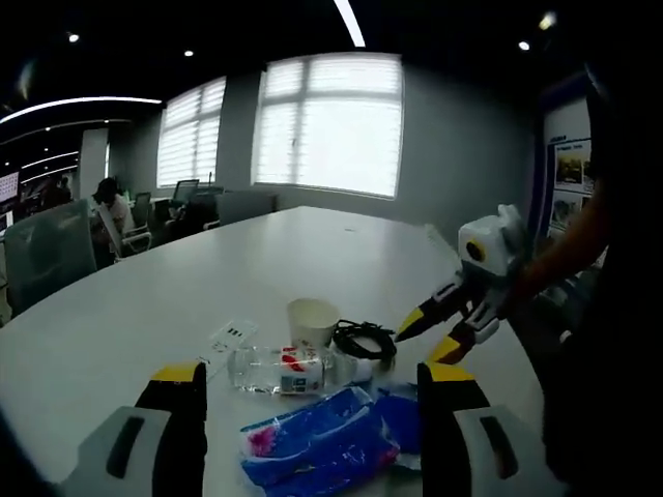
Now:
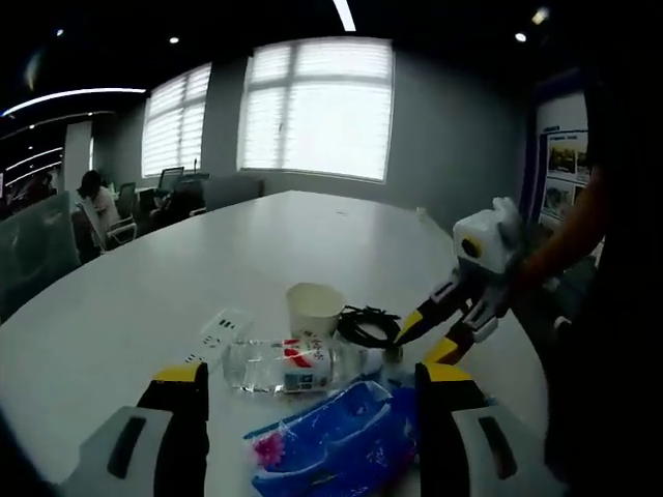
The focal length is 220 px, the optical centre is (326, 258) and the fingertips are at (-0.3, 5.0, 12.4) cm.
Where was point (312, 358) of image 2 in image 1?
[306, 364]
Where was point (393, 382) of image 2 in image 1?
[382, 391]
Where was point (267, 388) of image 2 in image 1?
[265, 389]
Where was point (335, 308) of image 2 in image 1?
[330, 320]
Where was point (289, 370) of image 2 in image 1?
[285, 373]
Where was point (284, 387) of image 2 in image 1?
[280, 389]
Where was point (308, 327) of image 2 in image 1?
[305, 337]
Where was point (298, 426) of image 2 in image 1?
[289, 422]
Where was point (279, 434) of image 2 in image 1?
[272, 428]
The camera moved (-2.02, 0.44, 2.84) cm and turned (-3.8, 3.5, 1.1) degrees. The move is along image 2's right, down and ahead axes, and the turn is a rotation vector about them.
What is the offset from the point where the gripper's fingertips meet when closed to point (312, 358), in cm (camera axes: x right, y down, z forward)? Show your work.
Match in image 1: (306, 364)
Lens distortion: small
With the camera's turn undone = (306, 364) rotated by (3.8, -3.5, -1.1) degrees = (295, 348)
Shift in x = 295 − 312 = -17 px
Pixels from centre = 295 − 326 = -31 px
Depth = (focal length × move right − pixels from centre × move ahead) ÷ shift = (220 × (-2.02) − (-31) × 2.84) ÷ (-17) = (-444.4 − (-88.04)) ÷ (-17) = -356.36 ÷ (-17) = 21.0 cm
Right of the camera ≈ -1.5 cm
Down from the camera ≈ 10.3 cm
From the fingertips = (right, down, depth) − fingertips = (-1.5, 10.3, 21.0) − (-0.3, 5.0, 12.4) = (-1.2, 5.3, 8.6) cm
Is that point where the fingertips would close? no
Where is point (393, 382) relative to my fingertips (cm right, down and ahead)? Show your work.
Match in image 1: (382, 391)
Lens distortion: noticeable, but triangulation still works here
With the camera's turn undone = (382, 391) rotated by (3.8, -3.5, -1.1) degrees = (368, 369)
Shift in x = 368 − 393 = -25 px
Pixels from centre = 368 − 326 = 42 px
Depth = (focal length × move right − pixels from centre × move ahead) ÷ shift = (220 × (-2.02) − 42 × 2.84) ÷ (-25) = (-444.4 − 119.28) ÷ (-25) = -563.68 ÷ (-25) = 22.5 cm
Right of the camera ≈ 8.0 cm
Down from the camera ≈ 15.0 cm
From the fingertips = (right, down, depth) − fingertips = (8.0, 15.0, 22.5) − (-0.3, 5.0, 12.4) = (8.3, 10.0, 10.1) cm
Is that point where the fingertips would close? no
